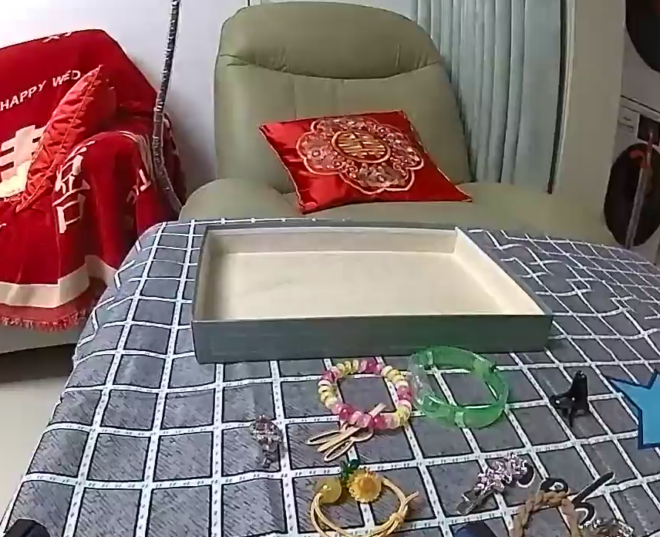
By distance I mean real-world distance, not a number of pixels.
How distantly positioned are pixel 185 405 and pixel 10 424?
1.00 meters

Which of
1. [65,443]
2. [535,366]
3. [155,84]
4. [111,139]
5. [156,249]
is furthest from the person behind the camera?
[155,84]

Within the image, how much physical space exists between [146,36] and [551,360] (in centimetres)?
175.2

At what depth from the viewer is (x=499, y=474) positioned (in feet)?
0.81

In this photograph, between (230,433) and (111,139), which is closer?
(230,433)

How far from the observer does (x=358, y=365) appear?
330 mm

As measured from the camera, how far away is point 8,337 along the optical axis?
3.131 ft

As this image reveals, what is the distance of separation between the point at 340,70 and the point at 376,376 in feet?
4.16

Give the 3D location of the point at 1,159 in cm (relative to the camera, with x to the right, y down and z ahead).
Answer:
(-102.7, -42.6, 126.4)

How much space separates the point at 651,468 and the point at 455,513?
0.17m

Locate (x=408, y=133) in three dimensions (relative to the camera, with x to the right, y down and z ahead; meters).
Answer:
(0.221, -0.378, 1.272)

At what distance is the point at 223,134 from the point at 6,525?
4.192 ft

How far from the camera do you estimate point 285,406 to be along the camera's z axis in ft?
0.96

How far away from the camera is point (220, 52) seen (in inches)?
52.95

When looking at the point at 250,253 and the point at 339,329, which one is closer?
the point at 339,329

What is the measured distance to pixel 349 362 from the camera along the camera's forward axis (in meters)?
0.33

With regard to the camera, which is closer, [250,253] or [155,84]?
[250,253]

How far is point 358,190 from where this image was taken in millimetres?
1059

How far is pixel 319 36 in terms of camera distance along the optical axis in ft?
4.46

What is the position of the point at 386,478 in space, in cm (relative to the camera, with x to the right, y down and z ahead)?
(3.3, 11.0, 23.7)

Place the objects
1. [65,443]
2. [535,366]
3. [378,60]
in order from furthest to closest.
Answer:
1. [378,60]
2. [535,366]
3. [65,443]

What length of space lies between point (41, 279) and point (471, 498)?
0.98 metres

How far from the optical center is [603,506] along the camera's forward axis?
8.94 inches
